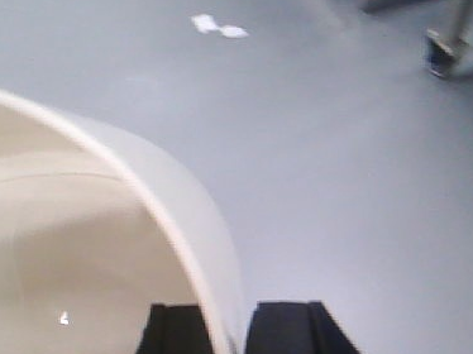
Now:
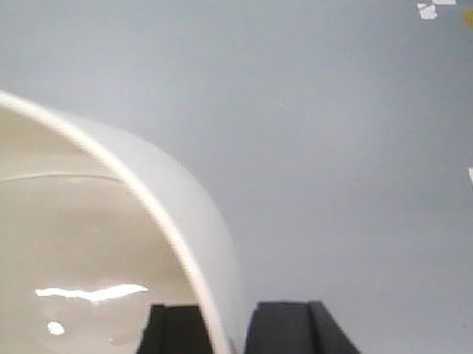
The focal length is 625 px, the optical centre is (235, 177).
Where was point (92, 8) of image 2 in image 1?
[28, 21]
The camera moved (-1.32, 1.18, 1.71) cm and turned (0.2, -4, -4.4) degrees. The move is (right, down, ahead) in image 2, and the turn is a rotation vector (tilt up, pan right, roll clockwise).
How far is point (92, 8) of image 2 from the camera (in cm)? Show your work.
Same point in image 1: (28, 21)
Lens distortion: small
Corrected for the turn = (28, 21) rotated by (-0.2, 4, 4.4) degrees = (88, 13)
Parallax in y = 13 − 8 = 5 px, too small to triangulate
Depth by eye ≈ 175.1 cm
